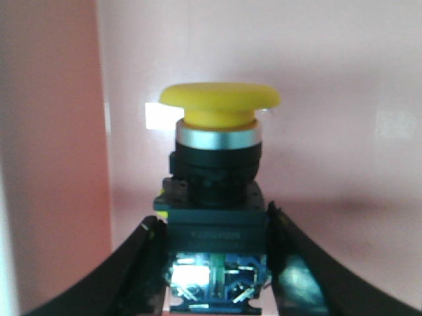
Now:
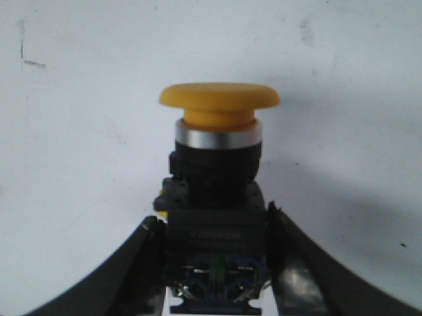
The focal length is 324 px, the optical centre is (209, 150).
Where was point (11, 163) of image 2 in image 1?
out of view
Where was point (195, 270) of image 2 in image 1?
moved
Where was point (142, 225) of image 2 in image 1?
on the gripper
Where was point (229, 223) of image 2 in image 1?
moved
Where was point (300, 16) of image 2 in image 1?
out of view
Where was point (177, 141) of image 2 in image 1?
moved
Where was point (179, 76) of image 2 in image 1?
out of view
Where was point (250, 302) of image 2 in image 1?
moved
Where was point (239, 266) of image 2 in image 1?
moved
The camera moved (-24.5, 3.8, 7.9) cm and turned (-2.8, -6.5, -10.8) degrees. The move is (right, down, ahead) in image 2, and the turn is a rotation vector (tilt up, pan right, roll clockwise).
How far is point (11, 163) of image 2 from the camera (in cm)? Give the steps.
Same point in image 1: out of view, so can't triangulate
Estimated depth ≈ 23.9 cm
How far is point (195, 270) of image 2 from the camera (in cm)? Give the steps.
Same point in image 1: it moved, so can't triangulate
Estimated depth ≈ 11.1 cm
